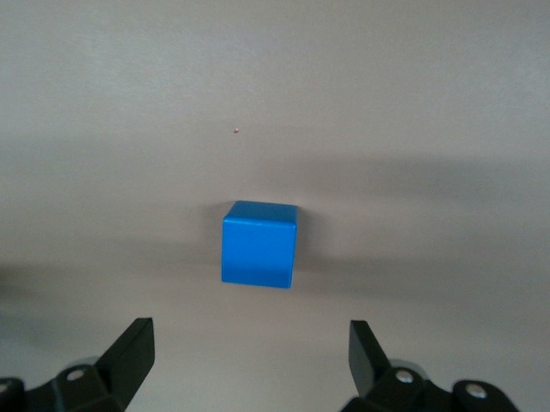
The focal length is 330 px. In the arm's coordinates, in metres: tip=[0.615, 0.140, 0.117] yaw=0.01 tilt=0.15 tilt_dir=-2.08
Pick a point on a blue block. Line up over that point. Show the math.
Blue block: at (259, 244)
Spot straight below the gripper: (268, 268)
Error right in the image ≈ -0.006 m
Error up in the image ≈ 0.018 m
Image right, in the arm's axes = (cos(yaw), sin(yaw)) = (cos(0.01), sin(0.01)) = (1.000, 0.010)
Image up, in the arm's axes = (-sin(yaw), cos(yaw)) = (-0.010, 1.000)
Move = error right * image right + error up * image up = -0.006 * (1.000, 0.010) + 0.018 * (-0.010, 1.000) = (-0.006, 0.018) m
Goal = tip + move = (0.615, 0.140) + (-0.006, 0.018) = (0.609, 0.158) m
Distance to move = sqrt((-0.006)^2 + 0.018^2) = 0.019 m
Already lined up (within 0.02 m)? 0.019 < 0.02, so yes
